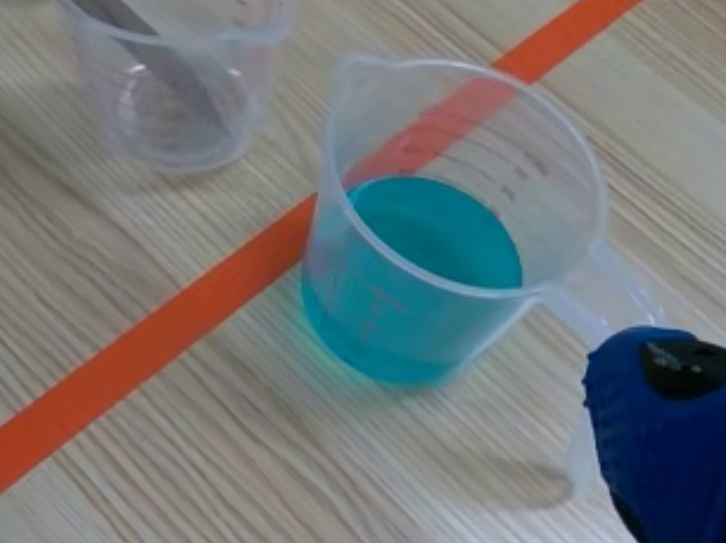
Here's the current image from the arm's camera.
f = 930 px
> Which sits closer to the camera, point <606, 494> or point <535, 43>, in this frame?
point <606, 494>
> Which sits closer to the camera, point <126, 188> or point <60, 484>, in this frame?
point <60, 484>
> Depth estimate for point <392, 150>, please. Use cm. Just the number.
34.6
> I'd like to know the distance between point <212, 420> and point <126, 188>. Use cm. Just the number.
11.0
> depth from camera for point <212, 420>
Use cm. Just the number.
33.8
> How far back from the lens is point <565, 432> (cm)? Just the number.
35.9
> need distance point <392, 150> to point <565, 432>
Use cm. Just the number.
12.6
